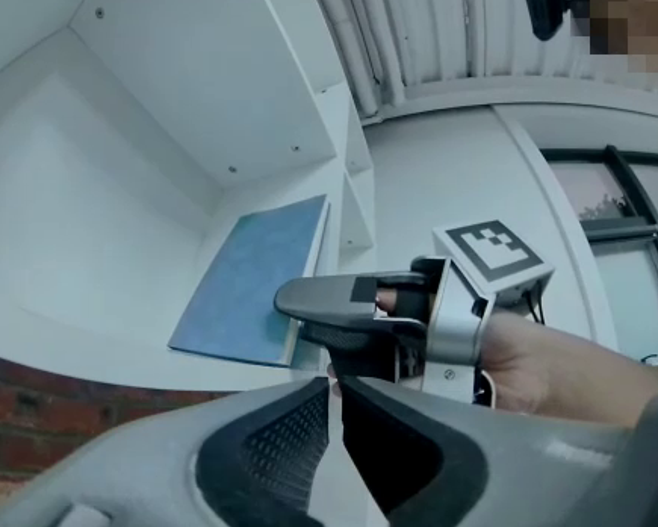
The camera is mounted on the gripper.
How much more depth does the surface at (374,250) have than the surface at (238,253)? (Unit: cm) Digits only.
30.7

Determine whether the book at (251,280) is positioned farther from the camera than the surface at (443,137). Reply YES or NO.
NO

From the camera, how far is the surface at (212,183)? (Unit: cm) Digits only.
39.8

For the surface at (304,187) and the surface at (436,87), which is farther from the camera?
surface at (436,87)

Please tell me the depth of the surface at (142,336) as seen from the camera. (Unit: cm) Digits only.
25.9

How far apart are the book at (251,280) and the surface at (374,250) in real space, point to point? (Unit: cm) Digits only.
40.6

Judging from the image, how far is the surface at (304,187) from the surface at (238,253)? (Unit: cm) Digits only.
14.2

